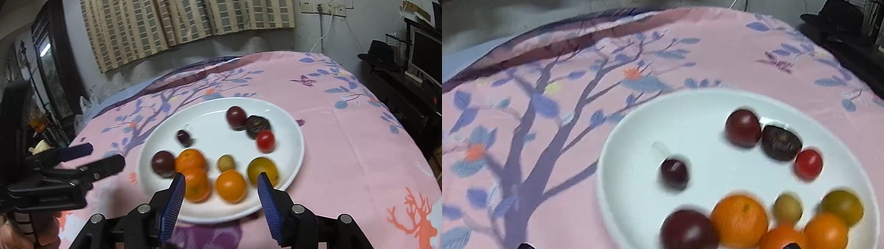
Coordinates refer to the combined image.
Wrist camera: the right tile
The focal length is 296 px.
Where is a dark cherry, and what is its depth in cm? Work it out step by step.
Position in the image: (674, 174)
Edges: (660, 168), (688, 178)
Span in pixels = sqrt((688 - 660)**2 + (178 - 168)**2) = 30 px
Real span ~ 2.5 cm
Depth = focal length * real span / span in pixels = 296 * 2.5 / 30 = 24.7 cm
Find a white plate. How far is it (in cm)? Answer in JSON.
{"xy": [701, 138], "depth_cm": 30.7}
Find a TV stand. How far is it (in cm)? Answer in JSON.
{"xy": [871, 64], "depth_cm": 85.6}
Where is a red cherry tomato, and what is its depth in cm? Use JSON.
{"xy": [809, 164], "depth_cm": 26.5}
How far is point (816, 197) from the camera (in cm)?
25.9
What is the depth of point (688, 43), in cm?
50.3
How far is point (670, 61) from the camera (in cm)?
43.8
